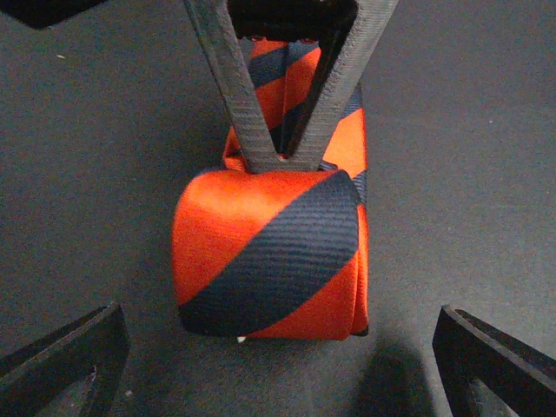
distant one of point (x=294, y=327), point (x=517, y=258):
point (x=517, y=258)
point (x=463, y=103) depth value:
16.2 centimeters
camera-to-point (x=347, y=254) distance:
7.9 centimeters
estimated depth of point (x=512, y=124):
15.5 centimeters
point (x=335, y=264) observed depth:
7.9 centimeters
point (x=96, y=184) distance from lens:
13.8 centimeters
